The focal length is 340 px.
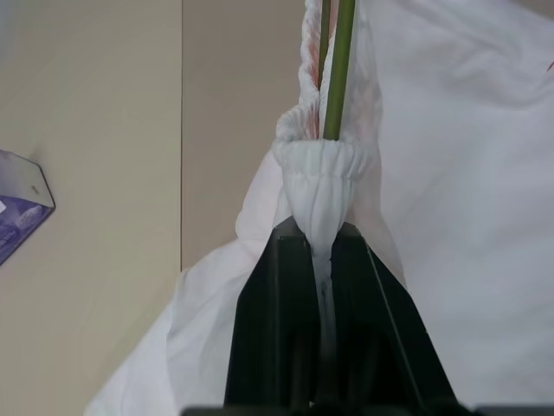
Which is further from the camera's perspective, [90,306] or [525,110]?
[90,306]

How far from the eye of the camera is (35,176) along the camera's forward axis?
0.404 metres

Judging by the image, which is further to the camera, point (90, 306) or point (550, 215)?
point (90, 306)

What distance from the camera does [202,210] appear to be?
0.974 ft

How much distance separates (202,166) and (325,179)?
256 mm

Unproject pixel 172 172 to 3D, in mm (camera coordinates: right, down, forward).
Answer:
(-100, -37, 329)

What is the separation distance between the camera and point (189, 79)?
1.207 feet

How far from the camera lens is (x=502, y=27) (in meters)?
0.242

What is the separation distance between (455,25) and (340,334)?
283mm

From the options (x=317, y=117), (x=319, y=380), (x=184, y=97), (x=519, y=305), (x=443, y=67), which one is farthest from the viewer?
(x=184, y=97)

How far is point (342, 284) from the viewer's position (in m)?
0.065

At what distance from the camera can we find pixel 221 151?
1.022 ft

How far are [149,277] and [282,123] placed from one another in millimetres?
249

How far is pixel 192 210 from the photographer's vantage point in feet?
0.993

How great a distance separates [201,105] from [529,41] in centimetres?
27.6

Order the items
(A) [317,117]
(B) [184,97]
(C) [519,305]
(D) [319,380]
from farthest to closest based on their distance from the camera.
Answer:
(B) [184,97]
(C) [519,305]
(A) [317,117]
(D) [319,380]

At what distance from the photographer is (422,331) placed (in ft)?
0.202

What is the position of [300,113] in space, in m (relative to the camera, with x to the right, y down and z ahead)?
(0.007, -0.026, 0.091)

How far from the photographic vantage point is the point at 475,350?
0.195m

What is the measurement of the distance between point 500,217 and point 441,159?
0.173 feet

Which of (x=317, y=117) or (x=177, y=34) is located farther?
(x=177, y=34)

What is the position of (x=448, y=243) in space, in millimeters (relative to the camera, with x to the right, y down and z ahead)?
(110, 22, 215)

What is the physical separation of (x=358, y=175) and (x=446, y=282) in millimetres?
168
